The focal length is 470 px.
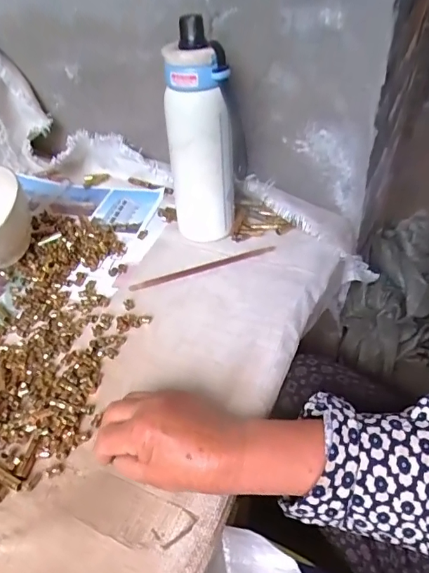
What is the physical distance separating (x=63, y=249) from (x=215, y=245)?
7.79 inches

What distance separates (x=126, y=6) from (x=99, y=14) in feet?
0.150

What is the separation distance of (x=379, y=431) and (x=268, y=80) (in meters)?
0.405

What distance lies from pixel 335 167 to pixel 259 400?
0.335 metres

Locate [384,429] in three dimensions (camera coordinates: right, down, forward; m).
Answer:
(0.125, 0.105, 0.345)

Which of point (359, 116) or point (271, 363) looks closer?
point (271, 363)

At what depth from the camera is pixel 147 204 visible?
681mm

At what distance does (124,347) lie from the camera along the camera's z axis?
0.494 meters

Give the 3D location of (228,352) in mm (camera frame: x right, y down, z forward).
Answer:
(14, 67, 473)

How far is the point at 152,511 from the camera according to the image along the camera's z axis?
36.2 cm

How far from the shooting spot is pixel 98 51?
0.603m

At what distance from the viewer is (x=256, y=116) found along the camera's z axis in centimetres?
60.3

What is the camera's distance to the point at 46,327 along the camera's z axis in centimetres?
52.4

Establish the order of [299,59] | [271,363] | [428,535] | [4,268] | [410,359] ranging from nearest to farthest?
[428,535]
[271,363]
[299,59]
[4,268]
[410,359]

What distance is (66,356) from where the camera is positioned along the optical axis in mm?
485

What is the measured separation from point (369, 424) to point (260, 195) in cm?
35.0

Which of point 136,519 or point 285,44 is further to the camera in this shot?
point 285,44

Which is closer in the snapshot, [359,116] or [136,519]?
[136,519]

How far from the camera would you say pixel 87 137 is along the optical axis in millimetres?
694

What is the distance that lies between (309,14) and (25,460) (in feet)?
1.599

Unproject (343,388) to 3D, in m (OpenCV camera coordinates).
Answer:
(0.122, 0.097, 0.445)

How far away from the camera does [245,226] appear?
24.54 inches

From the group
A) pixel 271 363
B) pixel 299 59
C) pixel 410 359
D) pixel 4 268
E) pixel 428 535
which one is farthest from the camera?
pixel 410 359
